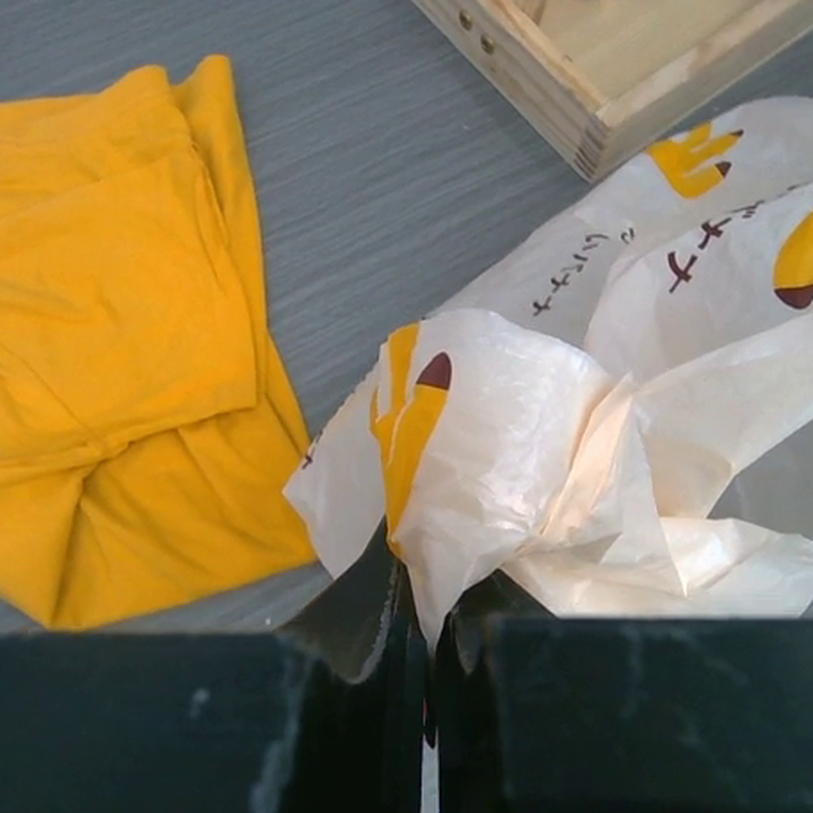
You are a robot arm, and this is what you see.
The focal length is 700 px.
(1) What's the fingertip-to-target distance if the target is the orange cloth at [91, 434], in millimetres? Number only.
Solution: 287
